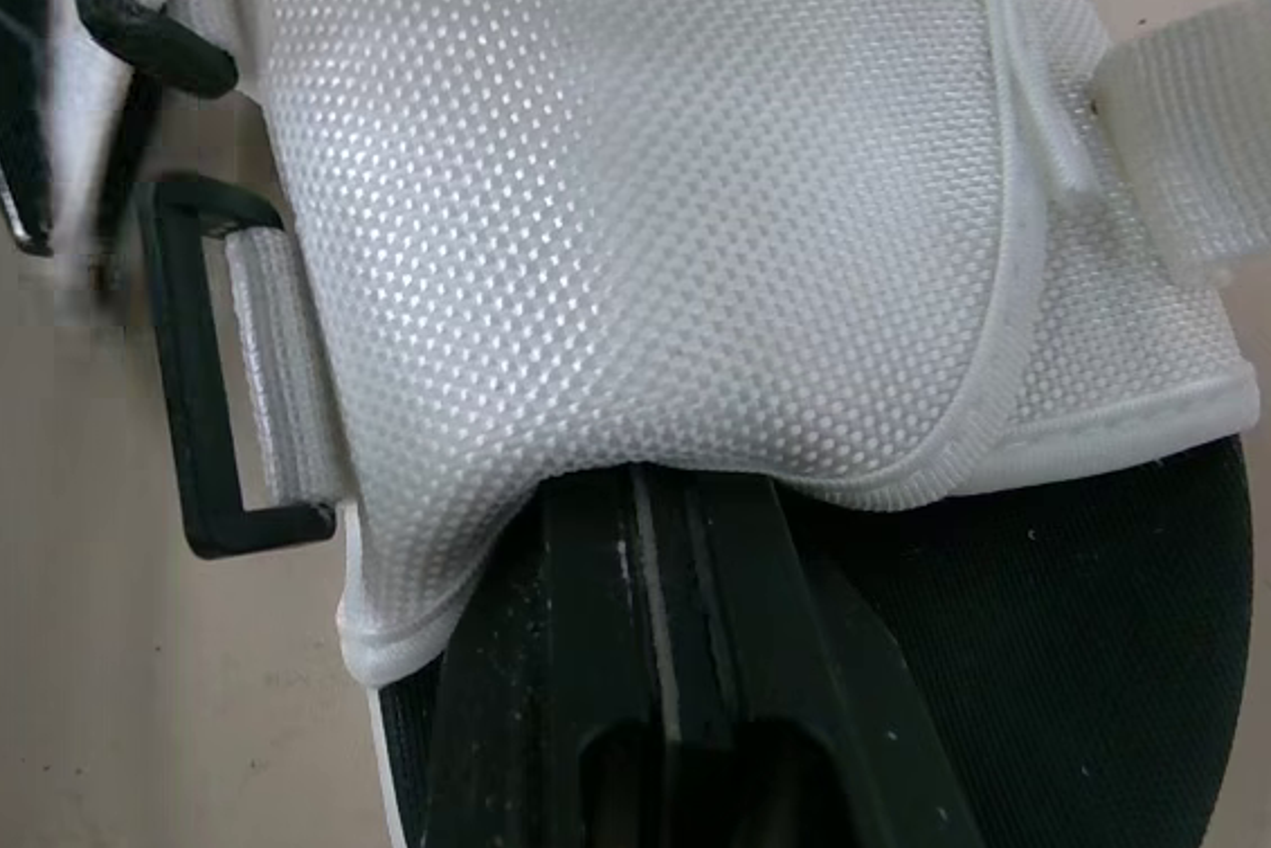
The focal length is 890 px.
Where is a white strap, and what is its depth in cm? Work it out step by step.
Pixel: (1184, 91)
Endpoints: (1185, 21), (1185, 282)
Span in the image = 282 - 21 = 261 px
Real span ~ 2.8 cm
Distance from the camera = focal length * real span / span in the image = 890 * 2.8 / 261 = 9.5 cm
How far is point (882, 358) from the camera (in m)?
0.07
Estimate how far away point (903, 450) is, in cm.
7.5
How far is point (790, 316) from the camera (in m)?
0.07
